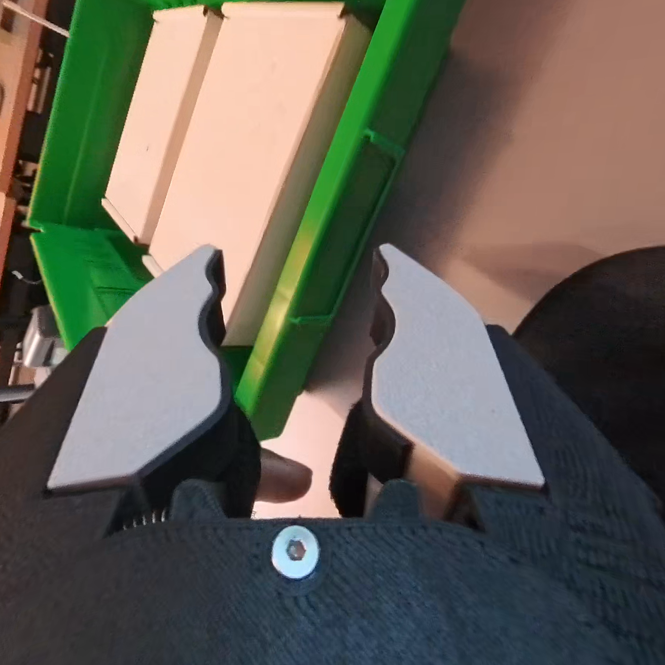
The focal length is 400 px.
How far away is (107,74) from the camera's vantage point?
29.1 cm

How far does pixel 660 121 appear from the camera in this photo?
0.12 m

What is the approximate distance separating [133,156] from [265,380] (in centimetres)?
21.9

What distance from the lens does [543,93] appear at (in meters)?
0.14

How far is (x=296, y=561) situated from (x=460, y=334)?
5.7 centimetres

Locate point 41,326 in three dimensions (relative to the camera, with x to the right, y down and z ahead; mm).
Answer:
(-338, -8, 437)

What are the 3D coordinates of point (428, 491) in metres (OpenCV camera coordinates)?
(0.015, 0.025, 0.071)

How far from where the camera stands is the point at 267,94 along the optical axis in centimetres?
16.6

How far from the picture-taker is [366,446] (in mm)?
78

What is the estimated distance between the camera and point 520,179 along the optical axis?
0.15 meters

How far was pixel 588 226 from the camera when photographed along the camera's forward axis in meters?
0.14

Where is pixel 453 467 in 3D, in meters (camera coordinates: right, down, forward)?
(0.018, 0.021, 0.068)

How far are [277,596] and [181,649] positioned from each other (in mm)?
11

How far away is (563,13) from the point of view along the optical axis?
139 mm

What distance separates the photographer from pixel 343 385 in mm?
206
